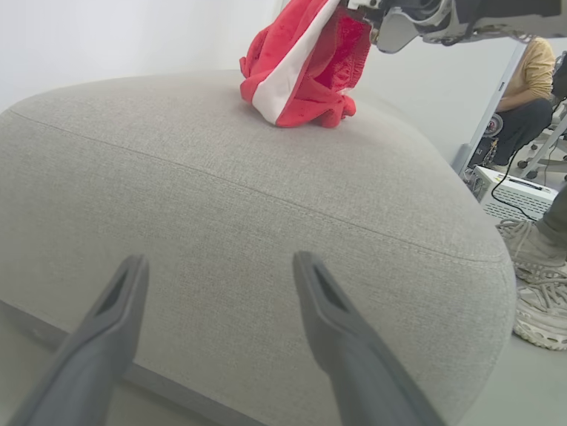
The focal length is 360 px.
pixel [37, 296] distance from lens: 347 mm
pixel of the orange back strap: not in view
